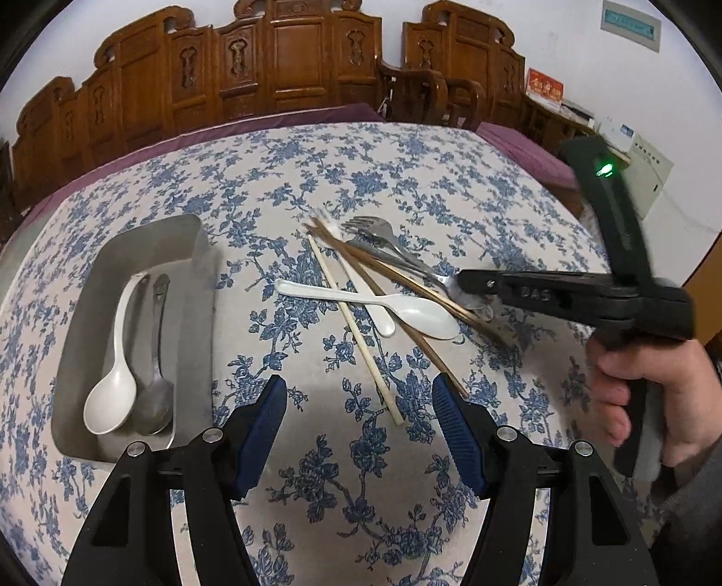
Relative to the camera, point (495, 247) sits at a depth of 29.4 cm.
The metal tray at (196, 289) sits deeper in the scene than the counter at (315, 454), by 2.6 cm.
The distance between the lens and point (422, 490) is 14.1 cm.
From the camera's viewpoint, the farther of point (566, 328) and point (418, 78) is point (418, 78).
Between point (330, 440) and point (466, 252), the nearer to the camera turns out to be point (330, 440).
